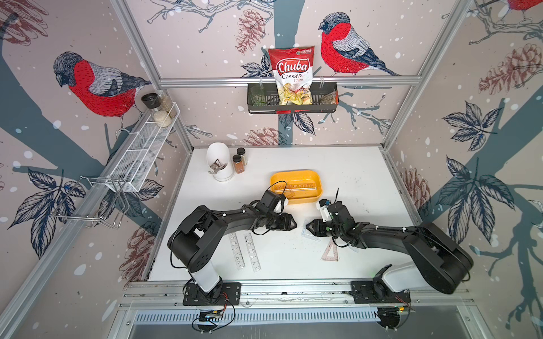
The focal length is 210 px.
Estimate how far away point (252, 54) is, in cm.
88.7
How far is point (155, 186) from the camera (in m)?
0.955
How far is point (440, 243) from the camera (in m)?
0.462
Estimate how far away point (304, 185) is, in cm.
105.1
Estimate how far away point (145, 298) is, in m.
0.750
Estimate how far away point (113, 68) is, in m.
0.721
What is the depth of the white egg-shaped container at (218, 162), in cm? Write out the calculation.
Real span ≈ 20.4 cm
Opposite edges: (215, 142), (222, 182)
Apparent span = √((222 - 215)² + (182 - 142)²) = 41 px
Distance = focal length · real span / apparent span = 210 · 20.4 / 41 = 104.5 cm
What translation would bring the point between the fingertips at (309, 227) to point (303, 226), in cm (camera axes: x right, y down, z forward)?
-2.5, 0.1, 2.0
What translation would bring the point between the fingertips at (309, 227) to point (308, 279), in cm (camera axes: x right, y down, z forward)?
-2.2, 16.3, -11.4
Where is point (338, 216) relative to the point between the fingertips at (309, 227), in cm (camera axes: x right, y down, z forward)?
7.6, -9.2, -17.8
